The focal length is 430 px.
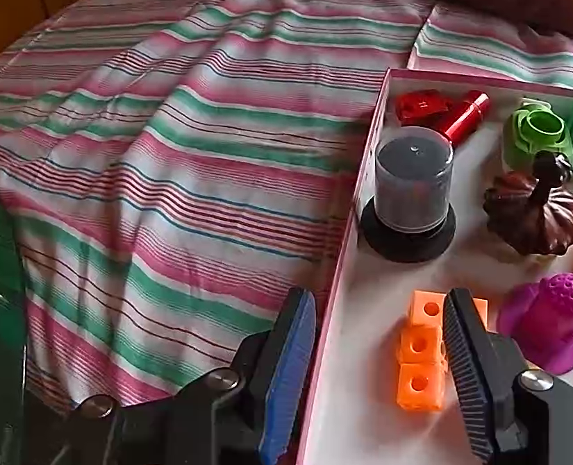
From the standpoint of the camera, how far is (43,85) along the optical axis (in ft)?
1.609

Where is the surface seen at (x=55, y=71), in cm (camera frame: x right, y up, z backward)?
(-33.4, 20.6, -50.5)

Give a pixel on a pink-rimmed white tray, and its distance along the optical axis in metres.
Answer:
(350, 227), 0.237 metres

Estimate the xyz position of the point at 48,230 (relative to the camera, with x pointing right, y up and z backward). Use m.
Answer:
(-0.193, -0.004, -0.307)

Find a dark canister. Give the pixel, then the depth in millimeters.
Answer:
(414, 186), 206 millimeters

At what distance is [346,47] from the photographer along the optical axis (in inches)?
16.02

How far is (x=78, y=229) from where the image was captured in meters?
0.310

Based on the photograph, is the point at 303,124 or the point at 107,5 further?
the point at 107,5

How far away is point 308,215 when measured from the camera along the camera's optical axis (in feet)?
0.940

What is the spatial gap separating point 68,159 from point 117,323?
0.669ft

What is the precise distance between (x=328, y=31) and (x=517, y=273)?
0.340 m

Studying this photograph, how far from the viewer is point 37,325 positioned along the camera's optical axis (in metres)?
0.263

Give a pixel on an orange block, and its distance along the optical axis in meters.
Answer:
(423, 359), 0.187 meters

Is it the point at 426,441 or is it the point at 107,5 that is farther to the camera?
the point at 107,5

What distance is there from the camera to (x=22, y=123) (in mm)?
436

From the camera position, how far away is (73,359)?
241mm

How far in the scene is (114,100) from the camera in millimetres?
424

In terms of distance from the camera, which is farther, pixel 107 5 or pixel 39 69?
pixel 107 5

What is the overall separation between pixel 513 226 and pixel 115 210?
0.897 ft

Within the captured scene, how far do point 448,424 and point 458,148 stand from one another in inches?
7.80
